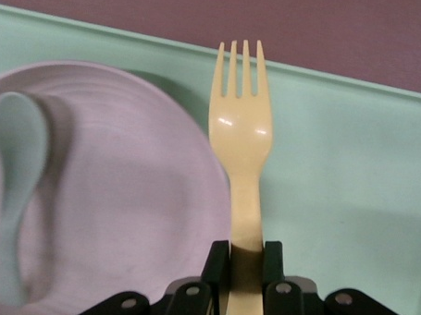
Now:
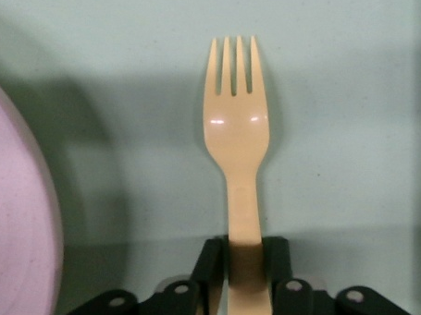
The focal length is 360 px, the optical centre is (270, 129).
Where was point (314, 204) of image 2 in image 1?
[373, 261]
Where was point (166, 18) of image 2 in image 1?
[321, 136]
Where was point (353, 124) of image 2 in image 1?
[410, 222]
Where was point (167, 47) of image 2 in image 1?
[317, 152]
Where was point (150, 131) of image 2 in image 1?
[291, 196]
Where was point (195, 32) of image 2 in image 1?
[336, 148]
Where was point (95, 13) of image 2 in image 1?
[281, 122]
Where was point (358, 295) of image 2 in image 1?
on the gripper
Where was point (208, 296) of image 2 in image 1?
on the gripper
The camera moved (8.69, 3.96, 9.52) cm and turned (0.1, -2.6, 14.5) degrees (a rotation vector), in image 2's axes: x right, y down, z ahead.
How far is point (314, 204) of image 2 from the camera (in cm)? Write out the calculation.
Same point in image 1: (373, 261)
Lens distortion: small
Without the rotation = (373, 261) rotated by (-0.1, 2.6, -14.5) degrees = (421, 231)
Disparity in x = 421 − 314 = 107 px
Pixels from centre = 421 − 270 = 151 px
Depth = (focal length × move right − pixels from centre × move ahead) ÷ disparity = (360 × 8.69 − 151 × 9.52) ÷ 107 = (3128.4 − 1437.52) ÷ 107 = 1690.88 ÷ 107 = 15.8 cm
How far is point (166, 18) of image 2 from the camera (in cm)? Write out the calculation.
Same point in image 1: (321, 136)
Lens distortion: small
Without the rotation = (321, 136) rotated by (-0.1, 2.6, -14.5) degrees = (338, 122)
Disparity in x = 338 − 166 = 172 px
Pixels from centre = 338 − 270 = 68 px
Depth = (focal length × move right − pixels from centre × move ahead) ÷ disparity = (360 × 8.69 − 68 × 9.52) ÷ 172 = (3128.4 − 647.36) ÷ 172 = 2481.04 ÷ 172 = 14.4 cm
